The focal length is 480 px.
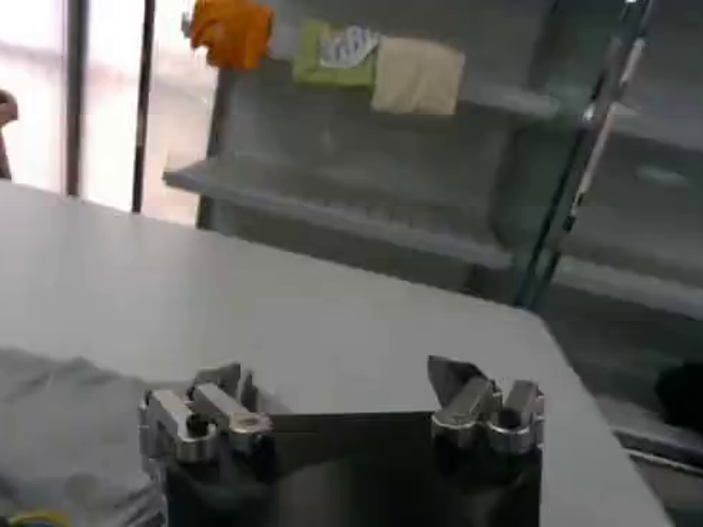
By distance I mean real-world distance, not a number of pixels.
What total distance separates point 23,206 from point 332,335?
470 millimetres

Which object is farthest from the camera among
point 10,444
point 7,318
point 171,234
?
point 171,234

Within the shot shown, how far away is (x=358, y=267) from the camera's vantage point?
157.5 centimetres

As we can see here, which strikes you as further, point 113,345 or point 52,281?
point 52,281

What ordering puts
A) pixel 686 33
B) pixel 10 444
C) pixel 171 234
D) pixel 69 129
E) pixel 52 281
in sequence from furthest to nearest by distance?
pixel 69 129 > pixel 686 33 > pixel 171 234 > pixel 52 281 > pixel 10 444

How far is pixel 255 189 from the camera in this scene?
1226 millimetres

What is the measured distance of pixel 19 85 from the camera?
5.986 feet

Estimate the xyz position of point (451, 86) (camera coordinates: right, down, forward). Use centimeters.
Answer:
(22.0, -39.1, 107.0)

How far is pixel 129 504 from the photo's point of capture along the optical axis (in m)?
0.25

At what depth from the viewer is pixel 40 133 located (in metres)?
1.88

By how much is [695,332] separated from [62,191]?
7.747 feet

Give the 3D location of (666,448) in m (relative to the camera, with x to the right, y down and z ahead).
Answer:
(0.778, 0.459, 1.199)

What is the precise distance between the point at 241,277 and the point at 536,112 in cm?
83.8

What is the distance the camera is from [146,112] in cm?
106.0

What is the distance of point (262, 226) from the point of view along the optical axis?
5.162ft

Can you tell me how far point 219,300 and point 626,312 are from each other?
1390 mm

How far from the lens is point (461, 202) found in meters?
1.50

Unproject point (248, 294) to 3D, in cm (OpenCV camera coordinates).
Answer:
(-11.6, 3.4, 52.4)

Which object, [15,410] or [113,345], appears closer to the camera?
[15,410]

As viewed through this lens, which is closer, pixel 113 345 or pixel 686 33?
pixel 113 345

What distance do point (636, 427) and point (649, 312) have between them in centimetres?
38.3

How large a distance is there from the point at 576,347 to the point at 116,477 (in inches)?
59.94

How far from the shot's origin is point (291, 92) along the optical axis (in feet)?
4.78
